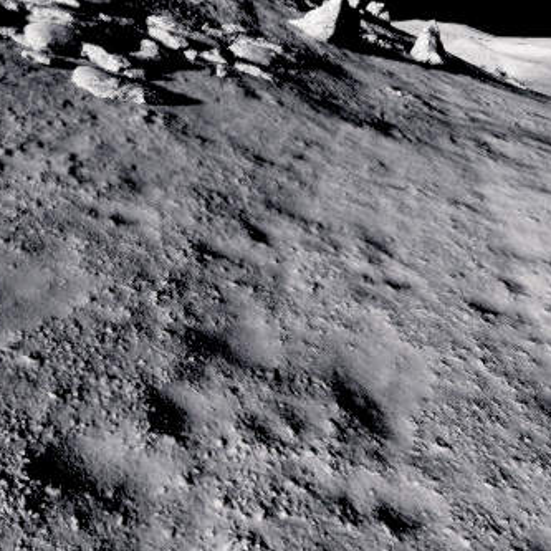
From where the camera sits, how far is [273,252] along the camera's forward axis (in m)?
8.29

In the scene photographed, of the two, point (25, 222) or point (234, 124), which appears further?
point (234, 124)

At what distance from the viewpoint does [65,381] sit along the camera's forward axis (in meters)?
5.31

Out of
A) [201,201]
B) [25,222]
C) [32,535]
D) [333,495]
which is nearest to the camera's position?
[32,535]

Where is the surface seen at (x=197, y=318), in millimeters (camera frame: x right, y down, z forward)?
(-892, 547, 6529)

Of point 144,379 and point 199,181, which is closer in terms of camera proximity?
point 144,379

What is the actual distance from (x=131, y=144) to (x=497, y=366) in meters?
7.93

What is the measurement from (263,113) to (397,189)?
4.76 metres

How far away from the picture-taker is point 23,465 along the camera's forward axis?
443cm

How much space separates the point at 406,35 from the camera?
152 feet

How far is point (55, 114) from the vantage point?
1133cm

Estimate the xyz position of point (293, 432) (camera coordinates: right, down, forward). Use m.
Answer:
(0.20, 1.55, 5.07)

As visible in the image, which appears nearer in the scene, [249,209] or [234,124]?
[249,209]

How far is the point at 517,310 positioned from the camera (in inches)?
296

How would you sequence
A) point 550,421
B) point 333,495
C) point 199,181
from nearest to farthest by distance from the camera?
point 333,495, point 550,421, point 199,181

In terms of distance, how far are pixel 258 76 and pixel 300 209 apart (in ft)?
29.0

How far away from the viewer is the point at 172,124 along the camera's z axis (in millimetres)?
12204

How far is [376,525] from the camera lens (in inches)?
165

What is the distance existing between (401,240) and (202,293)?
388 centimetres

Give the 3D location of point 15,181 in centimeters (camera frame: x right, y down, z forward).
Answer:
(-382, -135, 878)

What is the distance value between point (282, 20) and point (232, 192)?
19019mm

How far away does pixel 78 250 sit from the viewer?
742cm

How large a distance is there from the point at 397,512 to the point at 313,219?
604cm
